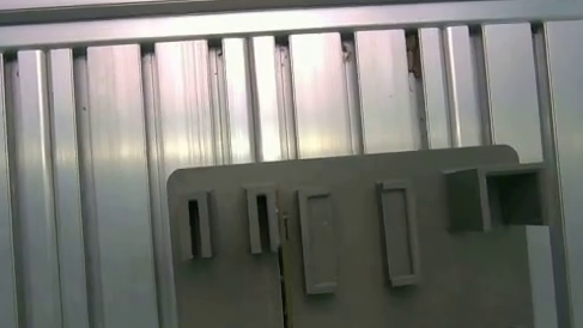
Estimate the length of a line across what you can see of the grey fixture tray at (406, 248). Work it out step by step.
True size ≈ 20.3 cm
Edge pixels: (180, 321), (530, 294)
Apparent size = √((530 - 180)² + (321 - 294)²) = 351 px
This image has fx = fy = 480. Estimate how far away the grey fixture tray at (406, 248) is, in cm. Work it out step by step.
Distance = focal length × true size / apparent size = 480 × 20.3 / 351 = 27.8 cm
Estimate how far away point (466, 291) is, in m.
0.273
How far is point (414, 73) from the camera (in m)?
0.293
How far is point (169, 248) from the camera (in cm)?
27.7
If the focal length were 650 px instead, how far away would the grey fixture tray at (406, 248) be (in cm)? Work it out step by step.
Distance = focal length × true size / apparent size = 650 × 20.3 / 351 = 37.6 cm
